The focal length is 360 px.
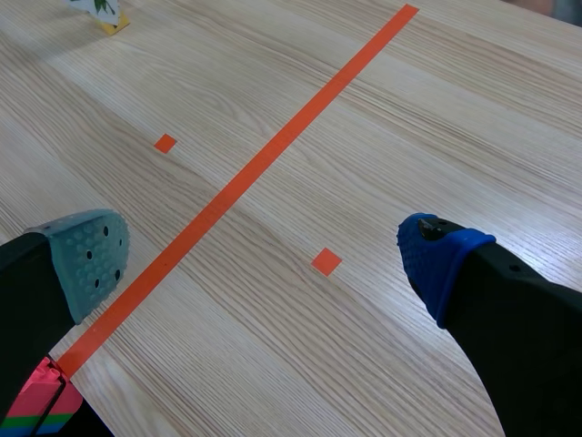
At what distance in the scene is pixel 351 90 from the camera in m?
0.396

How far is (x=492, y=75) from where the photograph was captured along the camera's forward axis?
1.276ft

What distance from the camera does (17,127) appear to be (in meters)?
0.418

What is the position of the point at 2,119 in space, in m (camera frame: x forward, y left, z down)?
(0.425, 0.356, -0.118)

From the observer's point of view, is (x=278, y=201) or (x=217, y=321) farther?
(x=278, y=201)

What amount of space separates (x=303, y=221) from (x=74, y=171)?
258 mm

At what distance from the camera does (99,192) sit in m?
0.368

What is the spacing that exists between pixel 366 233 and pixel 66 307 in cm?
26.3

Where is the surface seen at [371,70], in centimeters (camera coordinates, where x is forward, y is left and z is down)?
(40.6, -8.6, -16.8)

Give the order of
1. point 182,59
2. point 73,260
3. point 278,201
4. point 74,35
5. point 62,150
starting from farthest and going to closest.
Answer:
point 74,35, point 182,59, point 62,150, point 278,201, point 73,260

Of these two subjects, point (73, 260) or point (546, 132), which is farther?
point (546, 132)

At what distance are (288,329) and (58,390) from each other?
0.637 feet

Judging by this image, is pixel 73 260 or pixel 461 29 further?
pixel 461 29

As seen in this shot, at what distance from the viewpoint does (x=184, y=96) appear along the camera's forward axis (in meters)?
0.414

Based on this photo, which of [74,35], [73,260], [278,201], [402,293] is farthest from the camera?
[74,35]

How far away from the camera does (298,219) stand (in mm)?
337

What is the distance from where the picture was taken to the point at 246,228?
33.7 cm

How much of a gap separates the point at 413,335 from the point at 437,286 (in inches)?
8.31

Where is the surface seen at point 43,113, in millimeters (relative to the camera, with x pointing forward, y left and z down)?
(423, 306, -125)

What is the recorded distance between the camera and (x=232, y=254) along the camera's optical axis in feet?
1.076

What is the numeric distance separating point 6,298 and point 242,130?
0.331 m

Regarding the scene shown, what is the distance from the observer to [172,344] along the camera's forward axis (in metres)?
0.299

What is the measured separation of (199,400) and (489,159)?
340 mm
